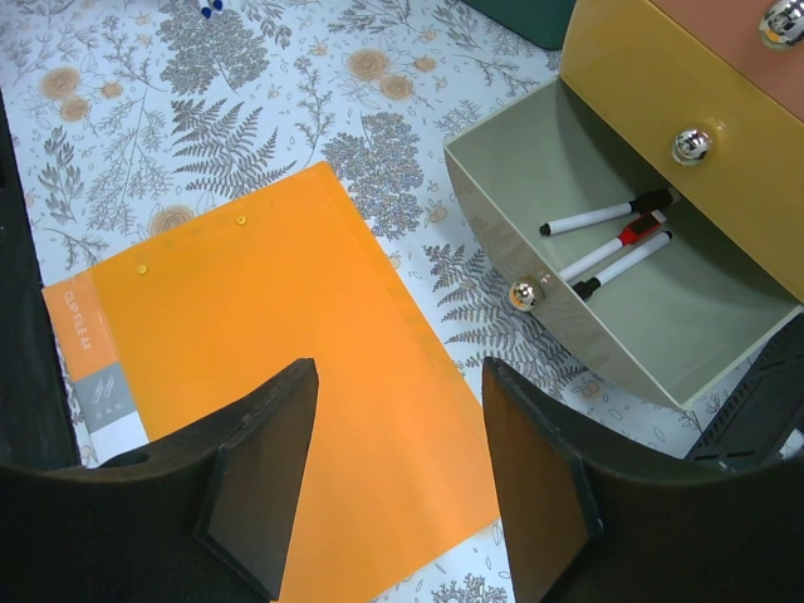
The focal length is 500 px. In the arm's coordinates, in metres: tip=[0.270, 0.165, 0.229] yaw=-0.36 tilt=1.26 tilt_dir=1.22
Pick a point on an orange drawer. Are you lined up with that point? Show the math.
Orange drawer: pixel (724, 24)
Where the gripper would land, going straight down: (407, 450)
Offset right in the image ≈ 0.150 m
Offset up in the image ≈ 0.172 m
Image right, in the arm's axes = (cos(yaw), sin(yaw)) = (cos(-0.36), sin(-0.36)) = (0.936, -0.352)
Image up, in the arm's axes = (-sin(yaw), cos(yaw)) = (0.352, 0.936)
Move = offset right * image right + offset up * image up = 0.150 * (0.936, -0.352) + 0.172 * (0.352, 0.936) = (0.201, 0.108) m
Goal = tip + move = (0.270, 0.165) + (0.201, 0.108) = (0.471, 0.273) m
Distance to move = sqrt(0.201^2 + 0.108^2) = 0.228 m
Lined up (within 0.02 m)? 0.228 >= 0.02, so no
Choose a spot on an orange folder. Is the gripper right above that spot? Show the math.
Orange folder: pixel (274, 279)
Where the gripper would land, going straight down: (407, 450)
Offset right in the image ≈ -0.105 m
Offset up in the image ≈ 0.128 m
Image right, in the arm's axes = (cos(yaw), sin(yaw)) = (cos(-0.36), sin(-0.36)) = (0.936, -0.352)
Image up, in the arm's axes = (-sin(yaw), cos(yaw)) = (0.352, 0.936)
Move = offset right * image right + offset up * image up = -0.105 * (0.936, -0.352) + 0.128 * (0.352, 0.936) = (-0.053, 0.157) m
Goal = tip + move = (0.270, 0.165) + (-0.053, 0.157) = (0.217, 0.322) m
Distance to move = sqrt((-0.053)^2 + 0.157^2) = 0.166 m
Lined up (within 0.02 m)? 0.166 >= 0.02, so no
